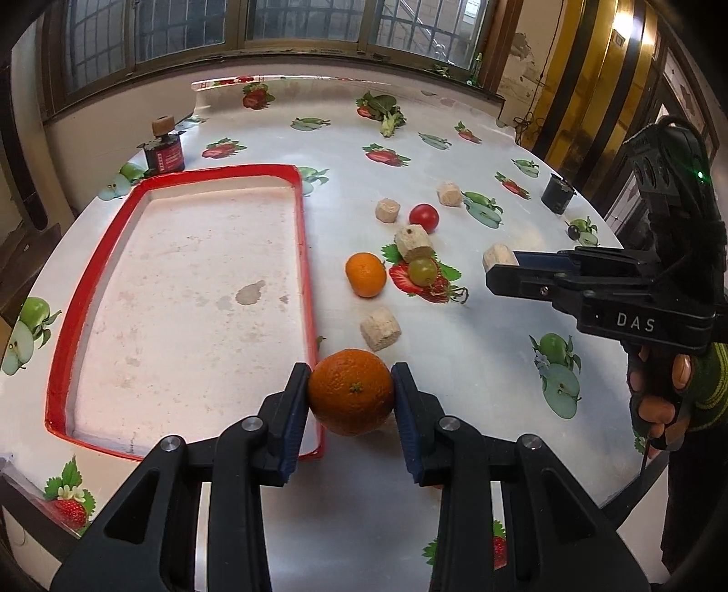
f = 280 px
[request] i need the depth for pixel [304, 191]
Roughly is fine. Tell me briefly.
[reply] Roughly 32 centimeters.
[request] Pixel [571, 439] is how far from the camera? Roughly is fine. Tell me briefly.
[reply] I'd estimate 17 centimeters.
[request] For this image, is pixel [248, 130] less than 100 centimeters away from the camera?
[reply] yes
[request] Give me the depth of pixel [583, 370]. Roughly is fine. Tell me briefly.
[reply] About 21 centimeters.
[request] Relative to the camera, is pixel [559, 427] farther off than pixel [577, 180]?
[reply] no
[request] how far pixel [571, 439] from pixel [577, 180]
Roughly is fine. Tell me briefly.
[reply] ~155 centimeters
[request] Distance from pixel [583, 370] to pixel [559, 427]? Roughly is fine. Tell me briefly.
[reply] They're about 8 centimeters apart.
